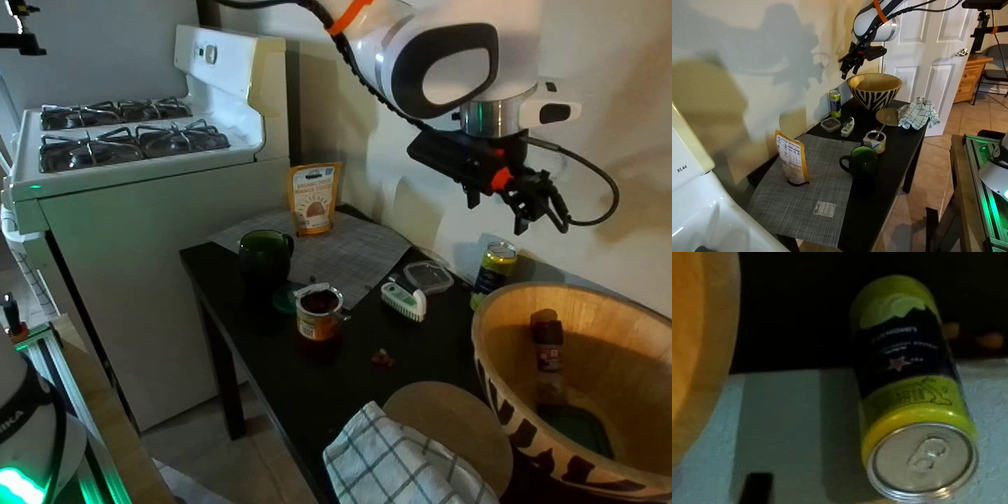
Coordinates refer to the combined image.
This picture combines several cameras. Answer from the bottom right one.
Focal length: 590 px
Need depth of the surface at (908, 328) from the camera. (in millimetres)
roughly 328 mm

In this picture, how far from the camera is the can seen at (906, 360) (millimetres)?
roughly 300 mm

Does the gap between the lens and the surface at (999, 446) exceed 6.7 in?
yes

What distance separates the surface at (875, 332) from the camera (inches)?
roughly 13.2 in

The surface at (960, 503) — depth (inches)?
roughly 12.5 in

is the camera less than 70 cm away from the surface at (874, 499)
yes

